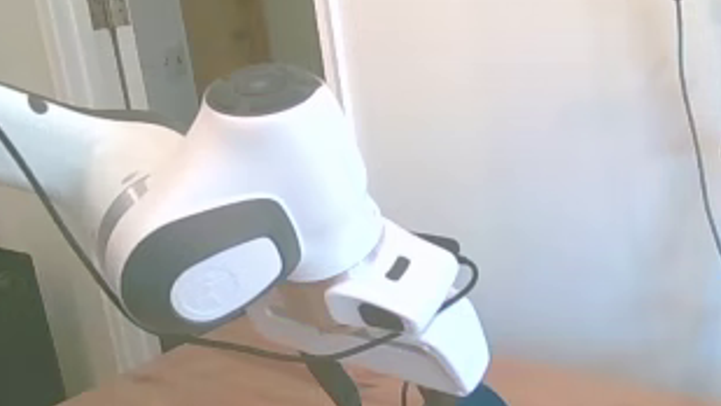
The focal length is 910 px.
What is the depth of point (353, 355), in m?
0.69
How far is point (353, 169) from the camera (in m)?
0.58
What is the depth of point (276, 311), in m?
0.71
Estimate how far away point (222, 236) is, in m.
0.53
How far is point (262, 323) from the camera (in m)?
0.73
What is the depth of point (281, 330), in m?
0.72
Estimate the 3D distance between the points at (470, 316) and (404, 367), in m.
0.07
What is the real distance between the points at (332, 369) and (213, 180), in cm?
26.1
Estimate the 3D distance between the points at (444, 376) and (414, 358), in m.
0.03
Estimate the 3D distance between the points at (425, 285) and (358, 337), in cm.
8.8
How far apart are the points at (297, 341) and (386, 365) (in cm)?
8.5
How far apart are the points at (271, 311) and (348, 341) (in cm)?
7.2
